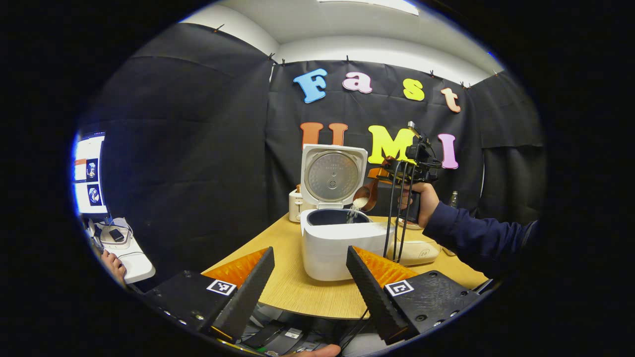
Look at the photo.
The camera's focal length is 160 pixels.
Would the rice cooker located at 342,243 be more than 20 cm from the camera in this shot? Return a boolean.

true

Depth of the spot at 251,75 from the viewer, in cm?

74.8 cm

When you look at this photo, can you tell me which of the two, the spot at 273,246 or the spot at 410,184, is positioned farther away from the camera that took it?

the spot at 273,246

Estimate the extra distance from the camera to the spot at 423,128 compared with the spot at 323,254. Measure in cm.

55.2 cm

